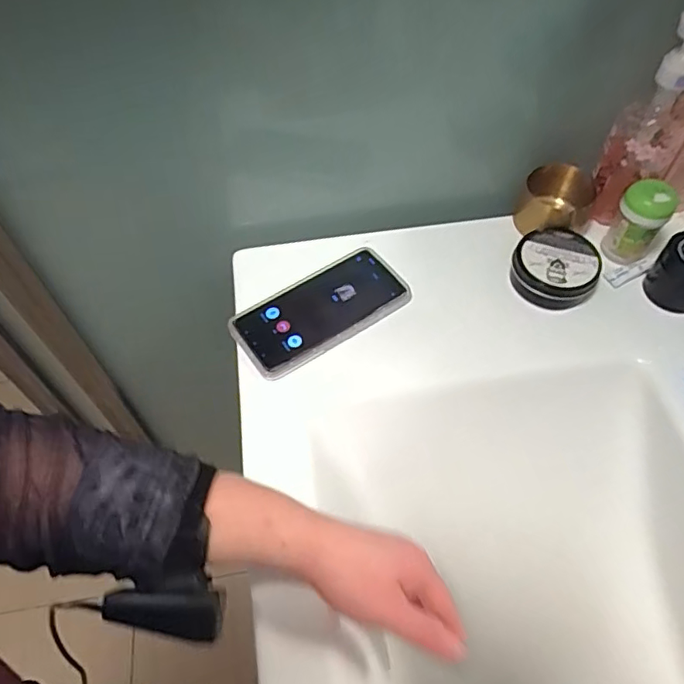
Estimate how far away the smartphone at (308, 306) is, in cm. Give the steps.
Edge pixels: (244, 352), (394, 271)
Real span parallel to the image plane: about 16.8 cm
Span in the image = sqrt((394 - 244)^2 + (352 - 271)^2) = 170 px
Focal length: about 550 px
Depth = focal length * real span / span in the image = 550 * 16.8 / 170 = 54.4 cm
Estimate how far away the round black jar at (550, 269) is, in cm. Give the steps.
Edge pixels: (510, 268), (602, 268)
Real span parallel to the image plane: about 9.3 cm
Span in the image = 602 - 510 = 92 px
Depth = focal length * real span / span in the image = 550 * 9.3 / 92 = 55.6 cm
